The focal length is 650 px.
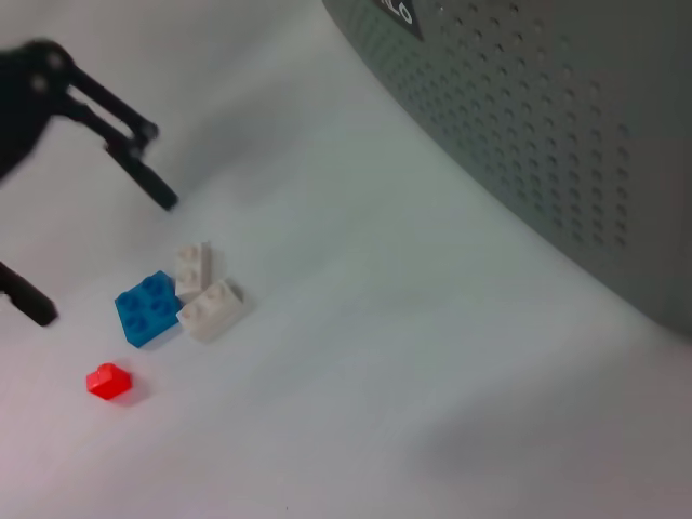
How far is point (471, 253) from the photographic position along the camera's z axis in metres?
0.313

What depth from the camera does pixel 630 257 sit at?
23.4 centimetres

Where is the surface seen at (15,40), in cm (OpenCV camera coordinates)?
(-28.2, -18.6, 55.2)

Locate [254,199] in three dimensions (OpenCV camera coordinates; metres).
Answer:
(-0.057, -0.036, 0.378)

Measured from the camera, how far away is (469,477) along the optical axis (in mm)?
267

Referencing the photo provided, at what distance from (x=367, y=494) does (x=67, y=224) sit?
268 millimetres

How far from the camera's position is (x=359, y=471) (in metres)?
0.283

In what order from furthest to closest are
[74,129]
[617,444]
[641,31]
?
[74,129] > [617,444] > [641,31]

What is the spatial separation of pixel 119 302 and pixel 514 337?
212 millimetres

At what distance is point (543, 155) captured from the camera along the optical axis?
9.15 inches

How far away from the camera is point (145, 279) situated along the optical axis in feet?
1.193

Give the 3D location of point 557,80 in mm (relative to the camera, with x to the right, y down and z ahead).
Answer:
(60, -53, 193)

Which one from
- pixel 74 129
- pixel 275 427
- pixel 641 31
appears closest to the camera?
pixel 641 31

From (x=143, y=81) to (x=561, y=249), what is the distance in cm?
32.3

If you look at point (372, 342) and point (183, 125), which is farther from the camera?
point (183, 125)

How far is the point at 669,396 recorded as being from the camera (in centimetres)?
25.6

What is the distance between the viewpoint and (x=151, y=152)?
428mm

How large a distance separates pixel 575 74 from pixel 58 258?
0.338 meters

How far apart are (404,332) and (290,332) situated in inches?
2.36

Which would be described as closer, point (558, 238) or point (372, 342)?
point (558, 238)

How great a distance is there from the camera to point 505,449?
0.876ft

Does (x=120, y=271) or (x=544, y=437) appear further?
(x=120, y=271)

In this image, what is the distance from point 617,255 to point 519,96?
2.79 inches
